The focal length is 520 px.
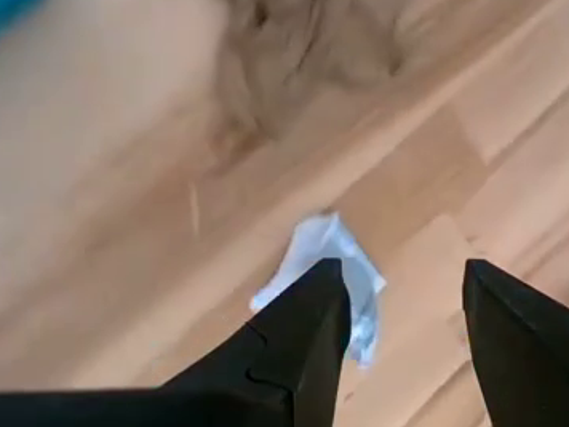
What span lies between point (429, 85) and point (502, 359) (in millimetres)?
206

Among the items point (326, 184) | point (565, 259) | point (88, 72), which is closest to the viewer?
point (88, 72)

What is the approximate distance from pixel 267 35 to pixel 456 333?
19.7cm

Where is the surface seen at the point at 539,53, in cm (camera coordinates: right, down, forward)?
(14.6, -9.2, 27.6)

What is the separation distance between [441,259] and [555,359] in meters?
0.227

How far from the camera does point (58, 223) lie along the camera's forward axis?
0.750 ft

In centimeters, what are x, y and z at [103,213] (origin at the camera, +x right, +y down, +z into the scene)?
(-7.5, 0.0, 23.2)

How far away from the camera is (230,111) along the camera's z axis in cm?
23.8

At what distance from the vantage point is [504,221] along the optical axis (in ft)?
0.953

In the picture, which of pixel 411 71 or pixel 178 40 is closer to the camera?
pixel 178 40

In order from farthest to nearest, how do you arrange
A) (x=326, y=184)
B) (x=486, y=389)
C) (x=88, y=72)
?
(x=326, y=184), (x=88, y=72), (x=486, y=389)

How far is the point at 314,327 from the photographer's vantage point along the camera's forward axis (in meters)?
0.074

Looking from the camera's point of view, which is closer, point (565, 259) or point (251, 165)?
point (251, 165)

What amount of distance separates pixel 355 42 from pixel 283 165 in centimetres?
6.6

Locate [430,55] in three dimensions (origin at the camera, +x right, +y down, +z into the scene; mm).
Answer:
(76, -82, 258)

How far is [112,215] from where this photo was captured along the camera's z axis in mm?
233

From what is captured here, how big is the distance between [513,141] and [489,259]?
2.78 inches

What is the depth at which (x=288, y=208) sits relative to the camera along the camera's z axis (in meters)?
0.254

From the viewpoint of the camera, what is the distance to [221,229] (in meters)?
0.247

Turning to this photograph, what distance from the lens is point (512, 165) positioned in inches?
11.20

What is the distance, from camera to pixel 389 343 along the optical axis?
0.931 ft

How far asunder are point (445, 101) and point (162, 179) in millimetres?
148

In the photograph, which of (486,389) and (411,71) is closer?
(486,389)
